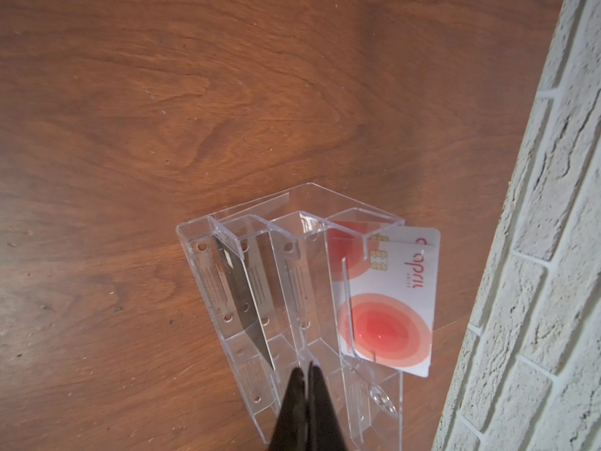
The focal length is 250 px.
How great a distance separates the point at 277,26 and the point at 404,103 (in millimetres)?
122

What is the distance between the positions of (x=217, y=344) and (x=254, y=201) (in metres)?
0.117

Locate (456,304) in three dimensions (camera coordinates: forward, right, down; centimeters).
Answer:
(36.5, 23.3, 11.0)

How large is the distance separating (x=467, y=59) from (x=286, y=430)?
1.010 ft

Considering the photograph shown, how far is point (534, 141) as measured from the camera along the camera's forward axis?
309 mm

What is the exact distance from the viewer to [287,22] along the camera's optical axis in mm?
166

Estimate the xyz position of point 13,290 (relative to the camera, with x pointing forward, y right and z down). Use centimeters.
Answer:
(14.6, -16.3, 3.5)

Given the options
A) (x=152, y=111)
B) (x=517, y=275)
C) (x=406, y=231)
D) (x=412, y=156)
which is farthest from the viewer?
(x=517, y=275)

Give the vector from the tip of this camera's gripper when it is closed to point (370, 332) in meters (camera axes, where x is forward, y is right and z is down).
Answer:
(0.067, 0.044, 0.010)

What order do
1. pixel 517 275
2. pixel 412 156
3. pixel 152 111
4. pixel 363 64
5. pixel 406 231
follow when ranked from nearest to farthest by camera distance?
pixel 406 231
pixel 152 111
pixel 363 64
pixel 412 156
pixel 517 275

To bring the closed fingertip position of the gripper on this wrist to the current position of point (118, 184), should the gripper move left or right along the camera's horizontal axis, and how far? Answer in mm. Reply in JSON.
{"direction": "left", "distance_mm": 109}

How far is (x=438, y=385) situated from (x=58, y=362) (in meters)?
0.505

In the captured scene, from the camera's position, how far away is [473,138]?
273 millimetres

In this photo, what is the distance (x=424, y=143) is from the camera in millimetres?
245

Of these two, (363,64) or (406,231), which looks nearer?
(406,231)

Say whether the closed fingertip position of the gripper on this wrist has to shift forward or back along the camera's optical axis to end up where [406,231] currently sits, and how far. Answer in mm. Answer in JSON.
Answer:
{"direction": "forward", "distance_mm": 34}

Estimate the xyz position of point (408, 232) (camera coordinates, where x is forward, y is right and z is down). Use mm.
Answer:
(126, 55, 3)

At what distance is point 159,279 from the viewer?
17.7 cm

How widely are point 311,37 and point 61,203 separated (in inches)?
7.07

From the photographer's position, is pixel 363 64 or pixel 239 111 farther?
pixel 363 64

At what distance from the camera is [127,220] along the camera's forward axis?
0.524 feet

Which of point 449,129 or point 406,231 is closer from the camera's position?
point 406,231

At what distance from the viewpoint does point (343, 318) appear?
163mm

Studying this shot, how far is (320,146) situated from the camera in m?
0.200

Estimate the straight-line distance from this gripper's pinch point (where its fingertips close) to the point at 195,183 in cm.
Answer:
13.2

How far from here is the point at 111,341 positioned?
17.5 cm
